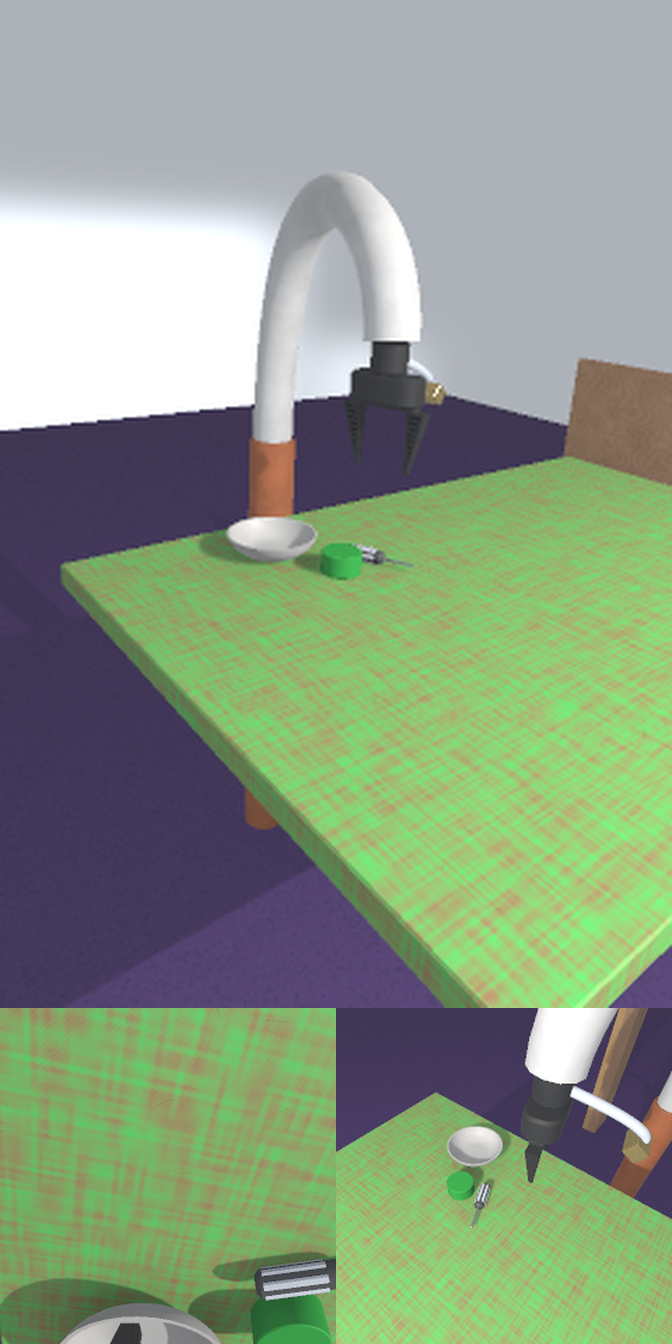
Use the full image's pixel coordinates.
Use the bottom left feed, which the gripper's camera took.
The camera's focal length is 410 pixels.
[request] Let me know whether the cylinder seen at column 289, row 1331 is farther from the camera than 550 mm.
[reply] No
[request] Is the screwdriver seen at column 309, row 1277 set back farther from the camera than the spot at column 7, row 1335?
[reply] No
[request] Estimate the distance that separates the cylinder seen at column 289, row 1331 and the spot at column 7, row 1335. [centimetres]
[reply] The distance is about 20.8 cm.
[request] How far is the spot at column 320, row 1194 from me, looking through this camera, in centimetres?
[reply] It's roughly 22.0 cm from the lens.
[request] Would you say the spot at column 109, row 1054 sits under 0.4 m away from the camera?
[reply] Yes
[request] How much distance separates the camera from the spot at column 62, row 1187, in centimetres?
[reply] Its depth is about 23.1 cm.
